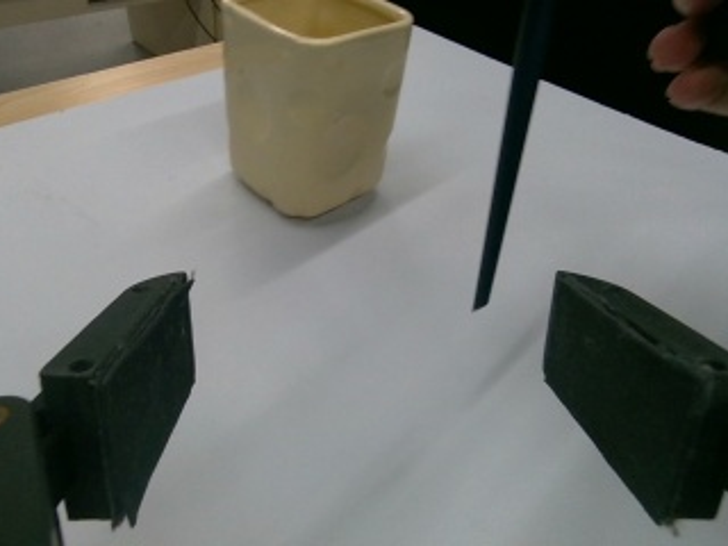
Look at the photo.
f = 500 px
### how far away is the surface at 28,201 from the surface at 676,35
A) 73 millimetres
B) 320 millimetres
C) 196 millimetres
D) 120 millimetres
B)

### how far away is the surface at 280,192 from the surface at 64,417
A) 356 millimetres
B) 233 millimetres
B)

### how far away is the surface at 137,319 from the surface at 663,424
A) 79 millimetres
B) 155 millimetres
A)

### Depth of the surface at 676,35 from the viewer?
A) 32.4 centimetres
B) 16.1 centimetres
B)

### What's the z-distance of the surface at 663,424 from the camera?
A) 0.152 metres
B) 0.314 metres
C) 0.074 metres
C)

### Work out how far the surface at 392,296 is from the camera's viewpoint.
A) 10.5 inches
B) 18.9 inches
A)

